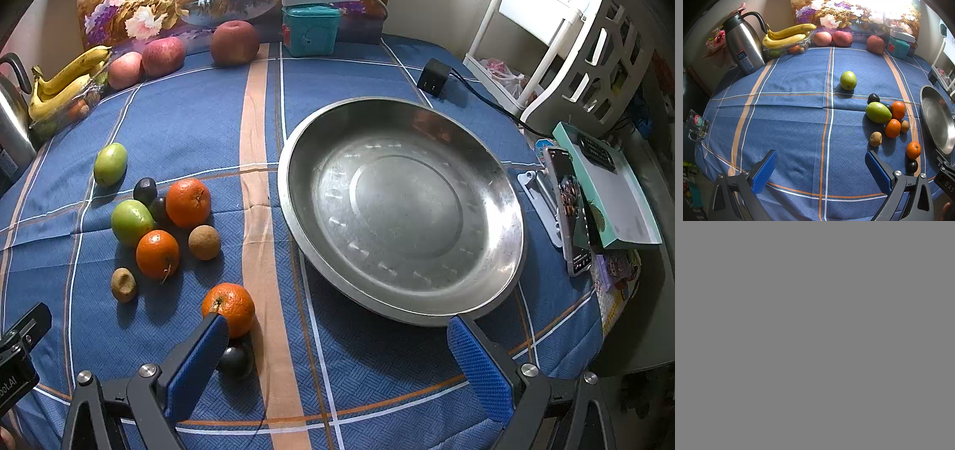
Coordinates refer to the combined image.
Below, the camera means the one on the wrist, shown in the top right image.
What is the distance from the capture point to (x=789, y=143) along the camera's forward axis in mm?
191

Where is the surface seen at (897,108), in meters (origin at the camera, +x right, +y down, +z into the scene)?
(0.157, -0.022, 0.170)

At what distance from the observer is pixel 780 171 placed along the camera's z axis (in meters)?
0.168

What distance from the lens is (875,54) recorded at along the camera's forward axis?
0.295 metres

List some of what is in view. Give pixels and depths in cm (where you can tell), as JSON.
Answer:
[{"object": "steel jug", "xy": [742, 44]}, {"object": "glass mug", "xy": [697, 123]}, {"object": "blue checked tablecloth", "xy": [792, 105], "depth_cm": 22.6}, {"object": "smaller green fruit", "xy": [848, 80], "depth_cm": 20.5}]

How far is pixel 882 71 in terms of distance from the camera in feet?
0.825

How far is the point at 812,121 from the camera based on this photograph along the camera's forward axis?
0.675 ft

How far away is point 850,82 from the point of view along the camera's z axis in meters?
0.205

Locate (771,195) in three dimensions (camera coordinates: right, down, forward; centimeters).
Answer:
(-9.4, 14.6, 14.5)

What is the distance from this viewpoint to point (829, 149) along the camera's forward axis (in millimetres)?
181

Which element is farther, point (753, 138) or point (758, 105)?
point (758, 105)

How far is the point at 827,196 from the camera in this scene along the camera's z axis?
0.143 meters

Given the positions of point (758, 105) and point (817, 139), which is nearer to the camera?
point (817, 139)

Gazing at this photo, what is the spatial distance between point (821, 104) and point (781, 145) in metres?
0.116

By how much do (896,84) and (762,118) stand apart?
0.368 meters

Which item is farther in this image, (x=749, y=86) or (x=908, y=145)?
(x=749, y=86)

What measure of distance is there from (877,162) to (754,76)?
41.5 centimetres

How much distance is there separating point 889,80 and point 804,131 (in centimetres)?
26.4
